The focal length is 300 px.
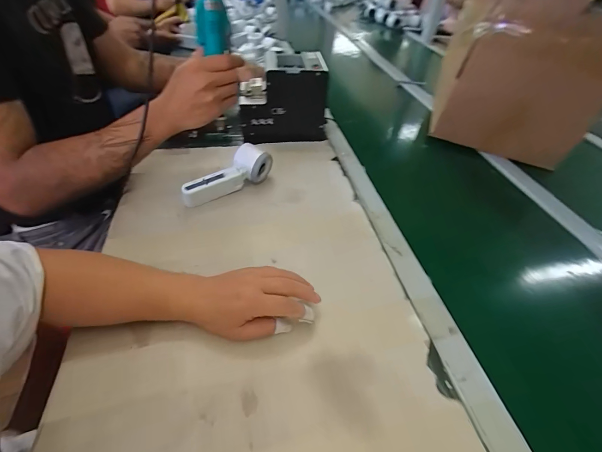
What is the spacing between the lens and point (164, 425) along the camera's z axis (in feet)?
0.896

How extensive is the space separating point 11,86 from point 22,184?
258mm

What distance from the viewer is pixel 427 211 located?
2.875 feet

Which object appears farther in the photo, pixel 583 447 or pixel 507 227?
pixel 507 227

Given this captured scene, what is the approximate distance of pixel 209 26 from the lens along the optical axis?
435 mm

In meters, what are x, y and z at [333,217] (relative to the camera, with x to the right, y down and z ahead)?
(0.054, -0.014, 0.494)

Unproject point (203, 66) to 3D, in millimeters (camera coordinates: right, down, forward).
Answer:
(-146, -240, 444)

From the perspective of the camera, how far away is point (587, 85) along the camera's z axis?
0.558 m

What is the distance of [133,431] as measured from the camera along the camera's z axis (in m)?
0.270

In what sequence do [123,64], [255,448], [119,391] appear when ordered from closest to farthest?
[255,448]
[119,391]
[123,64]

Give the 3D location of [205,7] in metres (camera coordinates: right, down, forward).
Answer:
(-0.132, -0.303, 0.409)

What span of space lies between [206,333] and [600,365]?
0.592m

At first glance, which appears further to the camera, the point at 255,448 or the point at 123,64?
the point at 123,64

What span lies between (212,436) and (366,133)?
1.698 meters

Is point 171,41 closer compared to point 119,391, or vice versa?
point 119,391

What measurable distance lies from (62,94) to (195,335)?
21.88 inches

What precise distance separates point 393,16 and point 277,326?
1.688 meters

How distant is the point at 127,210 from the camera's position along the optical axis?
48.0 cm

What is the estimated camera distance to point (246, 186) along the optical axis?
54.4 centimetres

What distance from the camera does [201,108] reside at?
471 millimetres

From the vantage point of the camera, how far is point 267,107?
2.022 feet

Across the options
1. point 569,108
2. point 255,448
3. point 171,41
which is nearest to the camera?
point 255,448

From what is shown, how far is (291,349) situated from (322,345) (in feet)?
0.116
